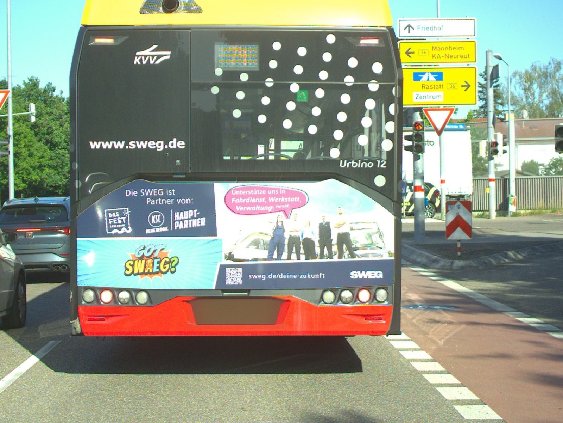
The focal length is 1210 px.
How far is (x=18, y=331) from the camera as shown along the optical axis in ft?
43.4

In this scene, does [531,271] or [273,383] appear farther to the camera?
[531,271]

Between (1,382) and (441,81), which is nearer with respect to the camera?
(1,382)

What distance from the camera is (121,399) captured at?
345 inches

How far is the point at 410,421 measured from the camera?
851cm

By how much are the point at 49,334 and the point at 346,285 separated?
189 inches

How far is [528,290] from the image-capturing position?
18281 millimetres

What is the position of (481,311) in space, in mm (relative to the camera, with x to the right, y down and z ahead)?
(2501, 1243, 15130)

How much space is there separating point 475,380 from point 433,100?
21.5m

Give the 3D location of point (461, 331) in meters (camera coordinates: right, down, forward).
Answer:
(1.95, 1.29, 13.12)

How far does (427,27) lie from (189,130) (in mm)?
22663

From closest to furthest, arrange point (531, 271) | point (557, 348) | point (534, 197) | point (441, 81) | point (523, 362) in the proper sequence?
point (523, 362), point (557, 348), point (531, 271), point (441, 81), point (534, 197)

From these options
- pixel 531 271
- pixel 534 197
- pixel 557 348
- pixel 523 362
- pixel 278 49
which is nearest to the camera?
pixel 278 49

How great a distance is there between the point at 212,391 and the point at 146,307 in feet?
2.67

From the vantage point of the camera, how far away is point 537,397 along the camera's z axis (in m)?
8.96

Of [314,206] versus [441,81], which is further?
[441,81]

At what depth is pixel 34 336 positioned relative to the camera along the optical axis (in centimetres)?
1265

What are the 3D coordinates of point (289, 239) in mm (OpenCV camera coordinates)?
(56, 206, 9031)

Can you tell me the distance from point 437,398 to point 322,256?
1.34 metres

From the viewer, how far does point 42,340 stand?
1229 cm

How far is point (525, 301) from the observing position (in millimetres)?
16587

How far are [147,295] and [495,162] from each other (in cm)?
4505

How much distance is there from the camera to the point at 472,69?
3070cm
